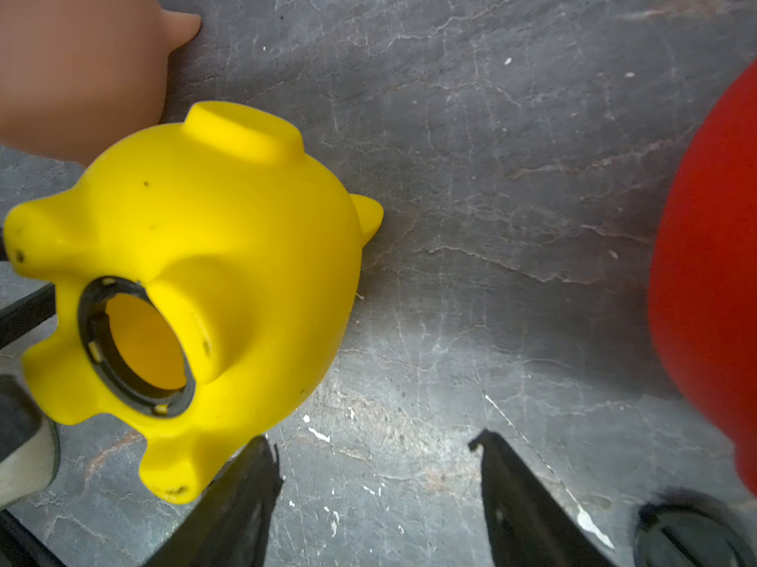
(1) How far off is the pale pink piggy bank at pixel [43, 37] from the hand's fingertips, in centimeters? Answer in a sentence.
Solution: From the end effector fingertips to the pale pink piggy bank at pixel [43, 37] it is 20.8 cm.
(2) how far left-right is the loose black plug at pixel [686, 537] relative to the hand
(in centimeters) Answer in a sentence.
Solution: The off-center distance of the loose black plug at pixel [686, 537] from the gripper centerline is 11.1 cm right.
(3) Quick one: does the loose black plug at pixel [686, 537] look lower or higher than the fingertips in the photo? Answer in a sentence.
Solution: In the photo, the loose black plug at pixel [686, 537] appears lower than the fingertips.
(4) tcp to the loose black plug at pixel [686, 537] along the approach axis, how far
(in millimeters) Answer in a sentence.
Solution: The fingertips would draw even with the loose black plug at pixel [686, 537] after a forward move of 9 mm.
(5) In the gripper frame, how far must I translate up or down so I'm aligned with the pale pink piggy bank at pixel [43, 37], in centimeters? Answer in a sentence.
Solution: The up/down move of the end effector in its own frame that lines it up with the pale pink piggy bank at pixel [43, 37] is 9.6 cm up.
